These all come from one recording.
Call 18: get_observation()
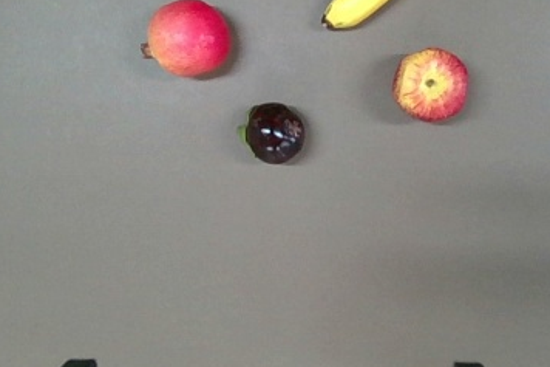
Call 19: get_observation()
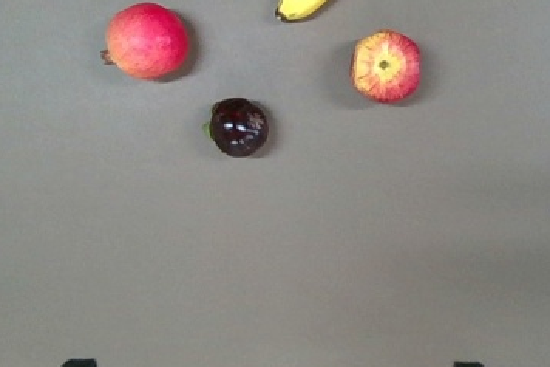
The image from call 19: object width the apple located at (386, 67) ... 0.066 m.
